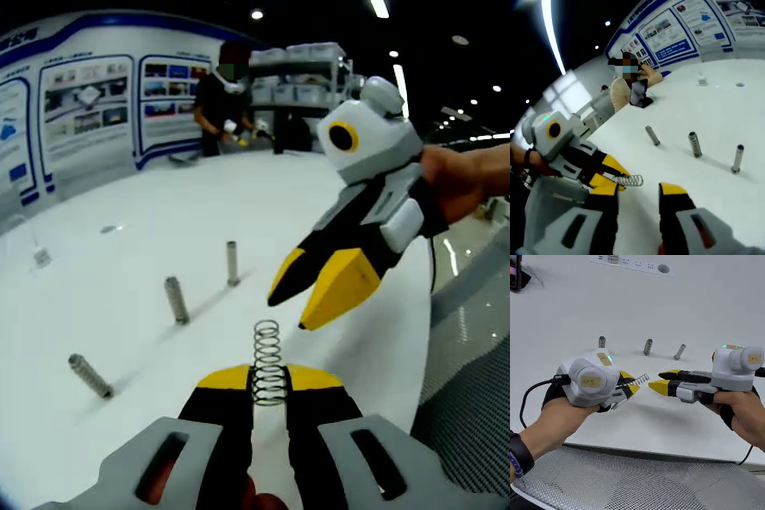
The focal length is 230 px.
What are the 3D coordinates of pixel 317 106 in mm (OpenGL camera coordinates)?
(616, 1489, -1840)

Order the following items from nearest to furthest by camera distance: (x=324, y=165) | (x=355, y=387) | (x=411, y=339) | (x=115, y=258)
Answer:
(x=355, y=387) < (x=411, y=339) < (x=115, y=258) < (x=324, y=165)

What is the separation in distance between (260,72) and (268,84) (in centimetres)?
26.0

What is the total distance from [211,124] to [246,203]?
1.05 meters

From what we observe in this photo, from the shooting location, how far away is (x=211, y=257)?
334 mm

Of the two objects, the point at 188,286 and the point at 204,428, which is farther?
the point at 188,286

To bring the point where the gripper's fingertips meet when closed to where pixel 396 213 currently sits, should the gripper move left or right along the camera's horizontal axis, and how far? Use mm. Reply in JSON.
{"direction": "right", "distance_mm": 73}

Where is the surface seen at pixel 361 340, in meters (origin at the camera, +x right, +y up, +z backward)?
(0.111, -0.089, -0.205)

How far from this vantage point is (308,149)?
213.2cm

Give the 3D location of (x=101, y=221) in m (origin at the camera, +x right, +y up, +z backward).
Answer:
(-0.387, 0.086, -0.469)

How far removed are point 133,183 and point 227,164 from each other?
0.46 meters

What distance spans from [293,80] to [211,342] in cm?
411.2

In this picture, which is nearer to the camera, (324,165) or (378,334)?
(378,334)

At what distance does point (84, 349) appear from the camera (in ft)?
0.59

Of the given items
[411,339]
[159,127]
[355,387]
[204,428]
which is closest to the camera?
[204,428]

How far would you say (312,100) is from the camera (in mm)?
1962

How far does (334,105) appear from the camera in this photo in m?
1.75

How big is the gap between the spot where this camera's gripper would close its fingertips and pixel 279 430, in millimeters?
76

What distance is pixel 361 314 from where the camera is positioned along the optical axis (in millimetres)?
236

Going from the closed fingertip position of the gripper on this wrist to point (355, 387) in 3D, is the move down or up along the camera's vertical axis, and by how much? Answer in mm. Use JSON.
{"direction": "down", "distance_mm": 55}

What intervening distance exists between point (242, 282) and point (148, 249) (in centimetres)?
18.2

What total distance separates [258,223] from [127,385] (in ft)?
1.17

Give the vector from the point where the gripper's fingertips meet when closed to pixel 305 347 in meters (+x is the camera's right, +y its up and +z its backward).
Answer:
(0.041, -0.029, -0.088)

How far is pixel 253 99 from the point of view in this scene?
2357 mm

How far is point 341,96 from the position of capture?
2.08 metres

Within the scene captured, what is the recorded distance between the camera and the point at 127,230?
417 millimetres
